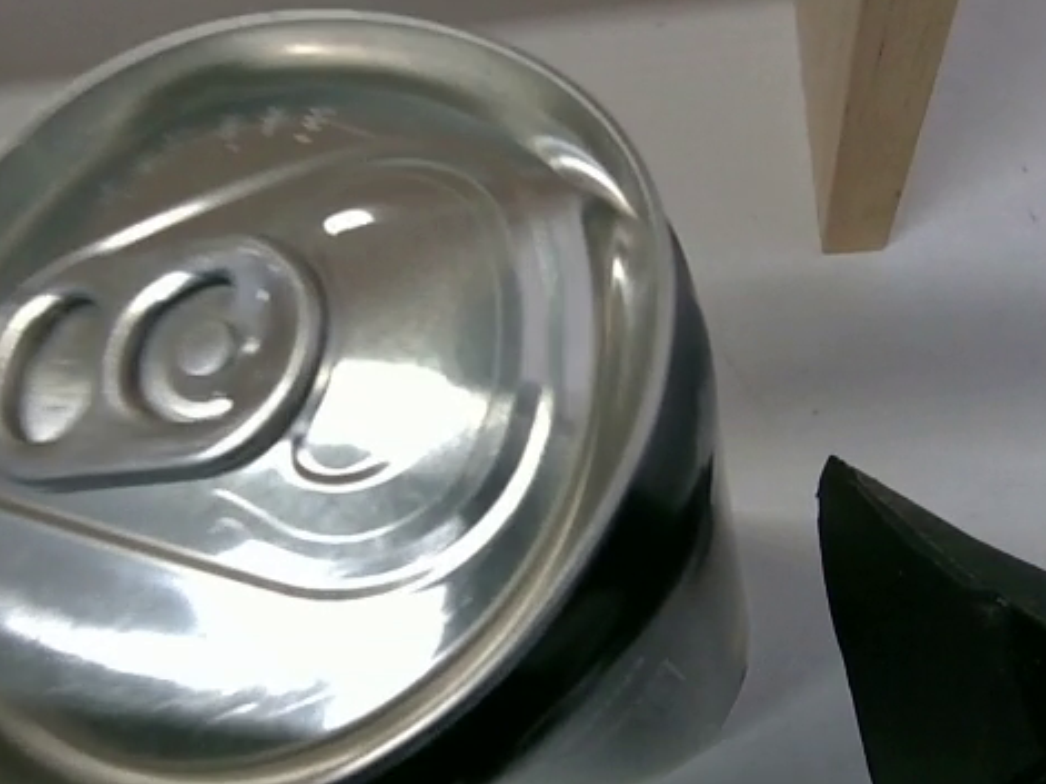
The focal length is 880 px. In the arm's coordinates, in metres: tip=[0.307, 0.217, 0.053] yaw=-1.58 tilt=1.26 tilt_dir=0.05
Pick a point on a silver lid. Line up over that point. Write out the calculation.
Silver lid: at (294, 409)
Going straight down, the gripper lands at: (566, 487)
Error right in the picture: about 0.005 m, ignoring height (the point only appears left of the landing spot because of the viewpoint)
Error up in the picture: about -0.019 m, ignoring height (the point only appears above the landing spot because of the viewpoint)
Picture right, in the arm's axes = (cos(yaw), sin(yaw)) = (cos(-1.58), sin(-1.58)) = (-0.009, -1.000)
Picture up, in the arm's axes = (-sin(yaw), cos(yaw)) = (1.000, -0.009)
Move = error right * picture right + error up * picture up = 0.005 * (-0.009, -1.000) + (-0.019) * (1.000, -0.009) = (-0.019, -0.005) m
New position = tip + move = (0.307, 0.217) + (-0.019, -0.005) = (0.288, 0.212) m
Length of the move = sqrt((-0.019)^2 + (-0.005)^2) = 0.01965 m
Already lined up (within 0.02 m)? 0.01965 < 0.02, so yes
